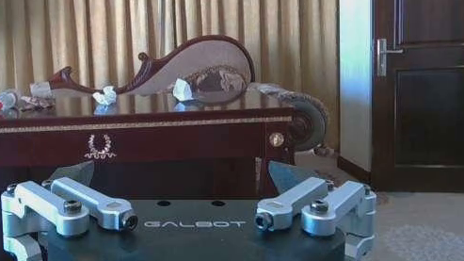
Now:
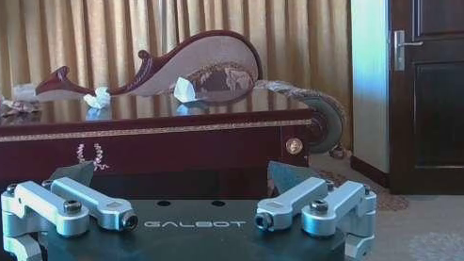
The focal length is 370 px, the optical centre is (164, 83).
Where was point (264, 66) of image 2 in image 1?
[256, 69]
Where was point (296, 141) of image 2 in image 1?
[278, 135]
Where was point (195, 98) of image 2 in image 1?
[191, 97]
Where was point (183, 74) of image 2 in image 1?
[180, 76]
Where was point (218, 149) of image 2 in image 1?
[211, 141]
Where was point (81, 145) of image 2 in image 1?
[92, 136]
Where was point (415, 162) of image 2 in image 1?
[395, 161]
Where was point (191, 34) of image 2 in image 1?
[188, 38]
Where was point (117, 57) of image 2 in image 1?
[117, 59]
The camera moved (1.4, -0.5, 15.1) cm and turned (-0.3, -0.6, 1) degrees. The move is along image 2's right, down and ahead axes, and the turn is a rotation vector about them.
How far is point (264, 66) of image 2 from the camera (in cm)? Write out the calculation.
Match in image 1: (256, 69)
Lens distortion: small
With the camera's turn undone = (256, 69) rotated by (0.3, 0.6, -1) degrees = (260, 65)
Disparity in x = 260 - 264 = -4 px, too small to triangulate
Depth ≈ 313.5 cm
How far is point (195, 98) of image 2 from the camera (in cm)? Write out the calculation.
Match in image 1: (191, 97)
Lens distortion: small
With the camera's turn undone = (191, 97) rotated by (0.3, 0.6, -1) degrees = (195, 95)
Disparity in y = 95 - 98 = -3 px, too small to triangulate
Depth ≈ 117.5 cm
